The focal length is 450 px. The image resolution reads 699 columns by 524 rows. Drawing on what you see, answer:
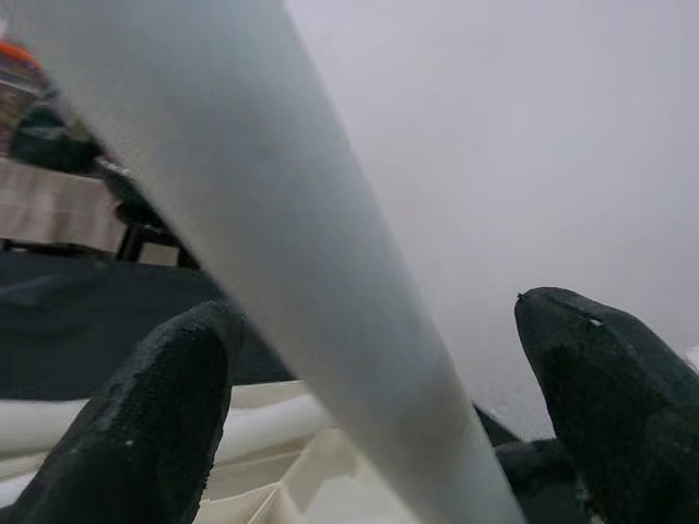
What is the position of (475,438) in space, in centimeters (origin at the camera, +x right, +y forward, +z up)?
(2.9, 10.6, -4.3)

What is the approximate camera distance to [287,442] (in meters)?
0.365

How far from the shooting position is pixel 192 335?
78 mm

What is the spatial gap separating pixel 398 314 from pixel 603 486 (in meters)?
0.043

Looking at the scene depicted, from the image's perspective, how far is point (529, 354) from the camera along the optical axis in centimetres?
9.4

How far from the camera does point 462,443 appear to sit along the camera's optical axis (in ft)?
0.330

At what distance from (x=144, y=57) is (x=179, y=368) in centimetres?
4.9

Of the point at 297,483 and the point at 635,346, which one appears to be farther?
the point at 297,483

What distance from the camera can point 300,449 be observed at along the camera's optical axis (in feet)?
1.210

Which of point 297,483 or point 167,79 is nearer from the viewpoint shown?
point 167,79

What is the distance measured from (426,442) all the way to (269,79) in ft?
0.254

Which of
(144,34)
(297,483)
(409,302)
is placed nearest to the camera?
(144,34)

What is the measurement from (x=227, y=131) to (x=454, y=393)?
0.073m

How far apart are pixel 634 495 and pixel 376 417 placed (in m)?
0.044

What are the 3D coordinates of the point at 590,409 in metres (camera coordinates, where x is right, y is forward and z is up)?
(0.039, 0.074, -0.025)

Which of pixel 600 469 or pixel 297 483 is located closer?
pixel 600 469

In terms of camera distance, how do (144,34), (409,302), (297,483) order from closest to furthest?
(144,34)
(409,302)
(297,483)

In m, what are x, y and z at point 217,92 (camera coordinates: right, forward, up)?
(-0.022, 0.070, 0.027)

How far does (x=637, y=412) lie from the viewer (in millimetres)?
64

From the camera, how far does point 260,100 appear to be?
71 mm

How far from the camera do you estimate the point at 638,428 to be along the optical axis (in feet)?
0.210

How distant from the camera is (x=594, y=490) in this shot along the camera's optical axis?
2.79 inches

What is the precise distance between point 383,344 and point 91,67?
6.8 cm
